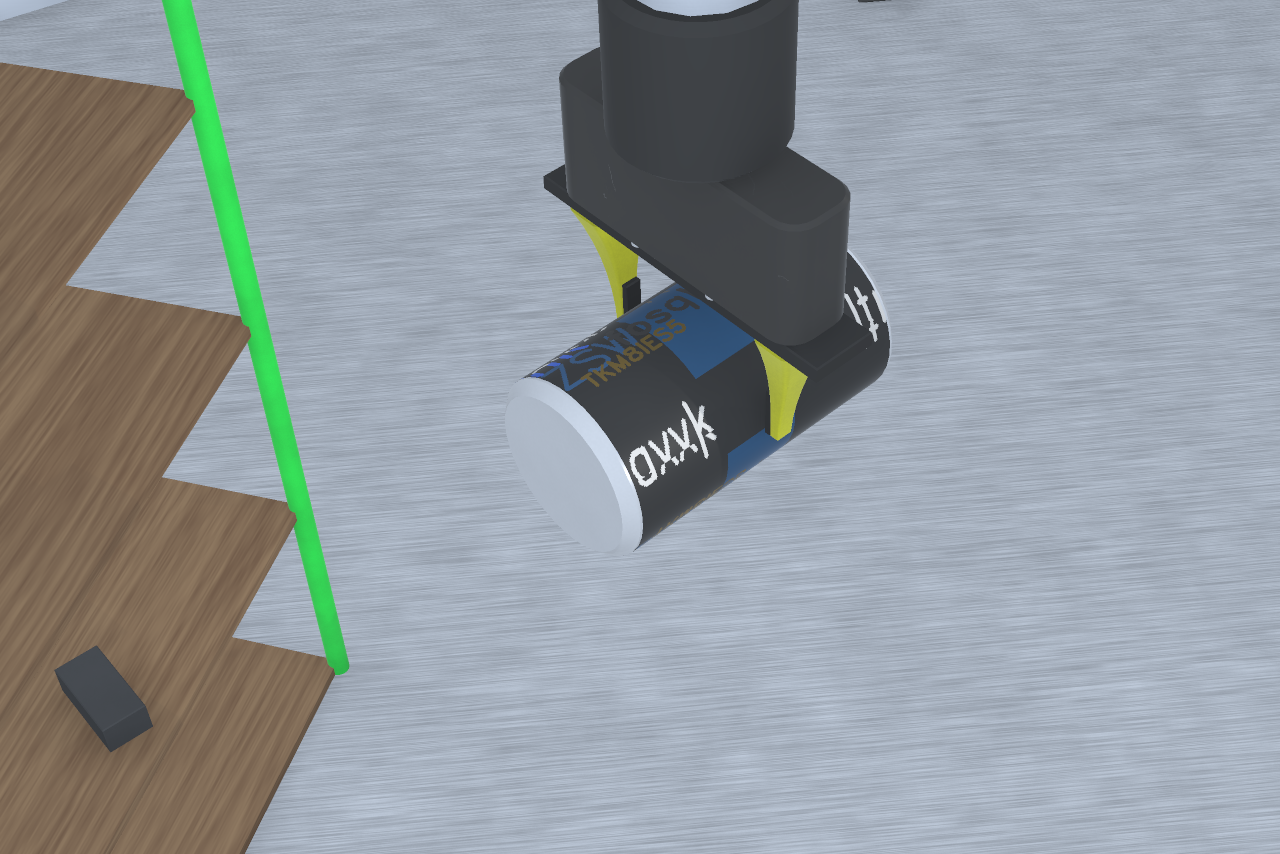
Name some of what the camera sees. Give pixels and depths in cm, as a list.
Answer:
- can (665,413): 61.6 cm

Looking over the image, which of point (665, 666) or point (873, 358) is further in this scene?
point (665, 666)

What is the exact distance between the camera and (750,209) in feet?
1.840

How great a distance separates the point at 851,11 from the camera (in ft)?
7.642

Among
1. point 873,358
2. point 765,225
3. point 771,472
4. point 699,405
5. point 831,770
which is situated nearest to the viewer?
point 765,225

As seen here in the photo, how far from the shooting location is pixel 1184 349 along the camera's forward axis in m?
1.901

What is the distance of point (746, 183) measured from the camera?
567mm

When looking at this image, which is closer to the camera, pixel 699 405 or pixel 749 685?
pixel 699 405

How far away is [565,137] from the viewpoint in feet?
2.033

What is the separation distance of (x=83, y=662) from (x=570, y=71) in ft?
3.000

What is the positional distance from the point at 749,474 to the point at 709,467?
1184 millimetres

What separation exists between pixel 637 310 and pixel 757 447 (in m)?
0.059

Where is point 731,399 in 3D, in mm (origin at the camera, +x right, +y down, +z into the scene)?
(29, -9, 628)

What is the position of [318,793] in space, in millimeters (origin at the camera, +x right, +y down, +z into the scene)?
(-257, 293, 1583)

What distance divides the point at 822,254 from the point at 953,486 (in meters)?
1.248

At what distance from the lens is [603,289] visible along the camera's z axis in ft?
6.558

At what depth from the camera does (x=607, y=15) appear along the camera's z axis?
0.542m

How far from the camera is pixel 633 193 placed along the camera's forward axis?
0.605 meters
